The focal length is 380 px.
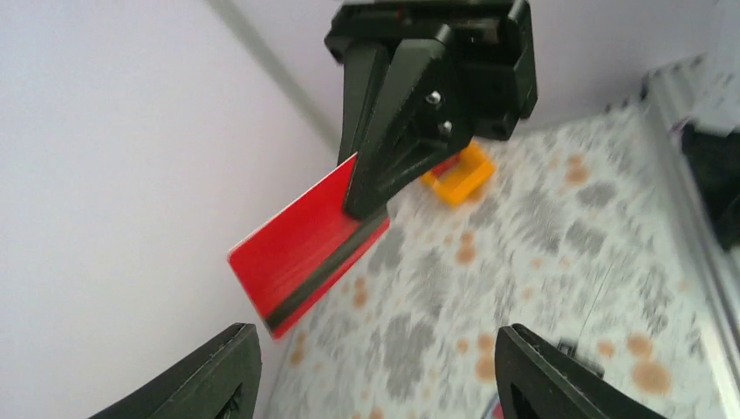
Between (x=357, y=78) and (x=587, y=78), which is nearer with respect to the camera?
(x=357, y=78)

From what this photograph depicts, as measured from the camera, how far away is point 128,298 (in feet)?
1.875

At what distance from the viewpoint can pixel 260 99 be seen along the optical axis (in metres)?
0.868

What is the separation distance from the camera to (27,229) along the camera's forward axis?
48.4 centimetres

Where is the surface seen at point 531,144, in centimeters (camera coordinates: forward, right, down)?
(80.2, 34.0, -13.6)

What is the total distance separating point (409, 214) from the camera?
869mm

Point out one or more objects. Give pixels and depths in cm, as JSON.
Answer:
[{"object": "red card", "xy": [297, 231], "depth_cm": 15.1}]

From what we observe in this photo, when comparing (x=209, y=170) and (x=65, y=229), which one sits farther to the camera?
(x=209, y=170)

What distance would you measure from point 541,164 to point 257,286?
2.398ft

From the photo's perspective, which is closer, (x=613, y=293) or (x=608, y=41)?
(x=613, y=293)

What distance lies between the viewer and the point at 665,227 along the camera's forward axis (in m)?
0.559

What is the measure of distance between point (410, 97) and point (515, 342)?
0.107 m

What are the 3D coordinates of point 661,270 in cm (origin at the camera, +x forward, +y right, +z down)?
(52.8, 40.9, 8.7)

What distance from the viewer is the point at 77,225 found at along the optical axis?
0.530 metres

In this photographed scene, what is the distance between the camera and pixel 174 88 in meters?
0.690

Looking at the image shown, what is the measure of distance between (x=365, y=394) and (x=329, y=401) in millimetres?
76

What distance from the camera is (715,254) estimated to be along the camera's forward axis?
505 millimetres

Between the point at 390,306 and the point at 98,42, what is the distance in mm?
670
